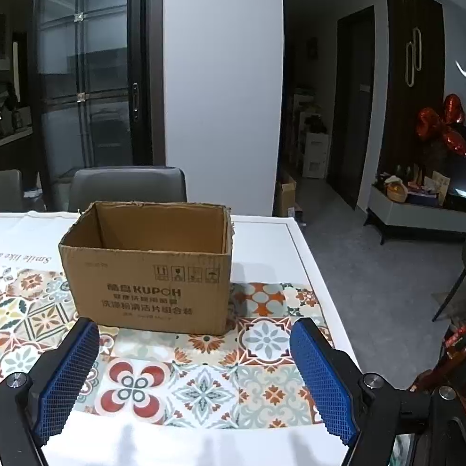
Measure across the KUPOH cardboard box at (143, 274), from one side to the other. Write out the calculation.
Physical size ≈ 20.7 cm
Edge pixels: (141, 330), (147, 202)
Size in the image = √((147 - 141)² + (330 - 202)²) = 128 px
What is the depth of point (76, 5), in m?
1.150
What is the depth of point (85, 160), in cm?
164.0
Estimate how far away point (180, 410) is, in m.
0.314
